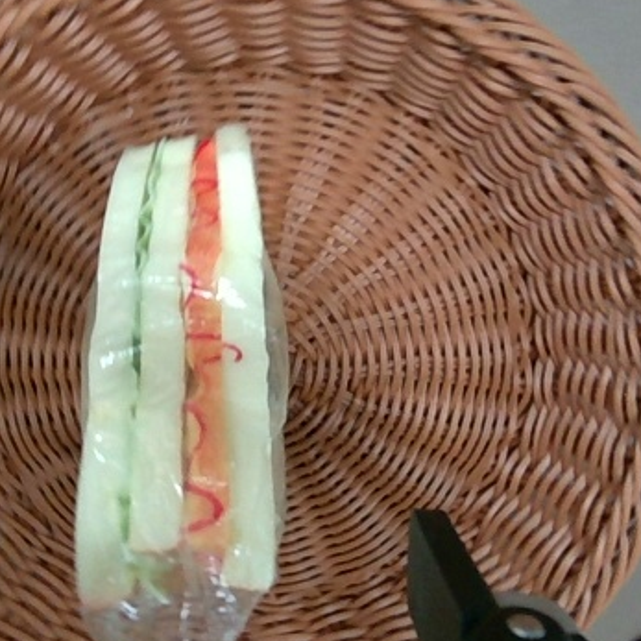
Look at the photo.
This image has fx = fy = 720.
the basket at (475,250) left/right from fingers (inches; count right as positive): 3.7
end effector to the basket at (475,250) axial (inches): 4.5
EE-frame vertical error the basket at (475,250) (inches; positive means down): -2.0
